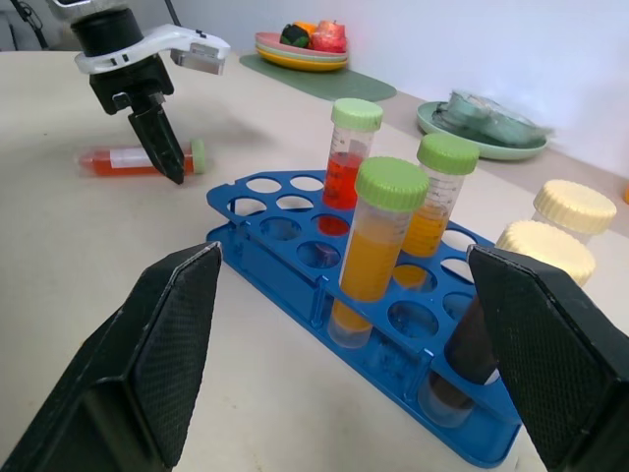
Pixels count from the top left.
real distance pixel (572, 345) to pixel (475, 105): 52 cm.
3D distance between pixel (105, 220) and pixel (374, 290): 23 cm.
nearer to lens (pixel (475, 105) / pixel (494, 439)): Pixel (494, 439).
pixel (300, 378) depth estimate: 22 cm.
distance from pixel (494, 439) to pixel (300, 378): 11 cm.
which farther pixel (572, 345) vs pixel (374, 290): Pixel (374, 290).
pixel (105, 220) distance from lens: 31 cm.
